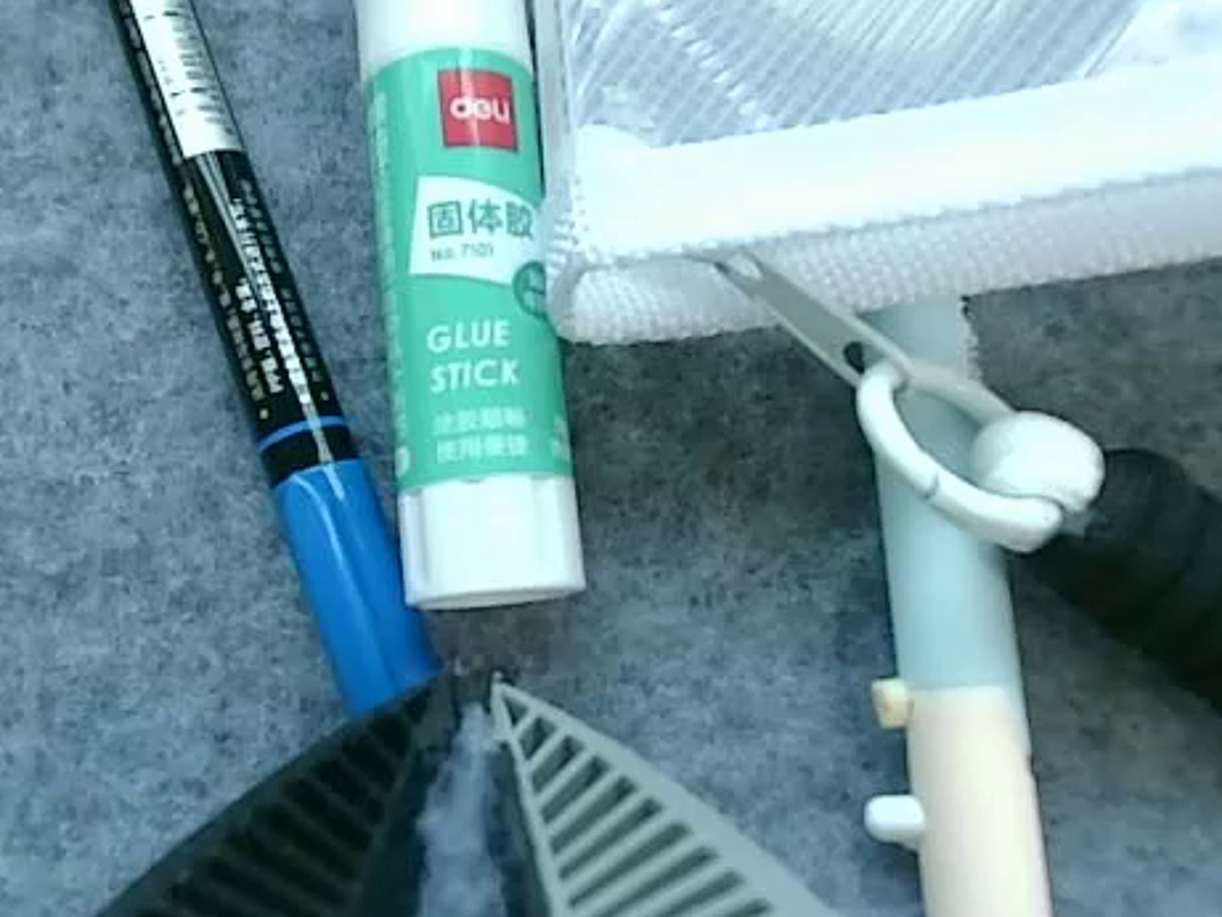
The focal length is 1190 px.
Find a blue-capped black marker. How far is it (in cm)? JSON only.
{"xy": [237, 287], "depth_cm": 14.8}
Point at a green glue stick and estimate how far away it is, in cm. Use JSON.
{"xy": [475, 266], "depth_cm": 12.9}
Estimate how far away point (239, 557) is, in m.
0.149
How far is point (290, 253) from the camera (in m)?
0.153
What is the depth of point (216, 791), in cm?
14.6
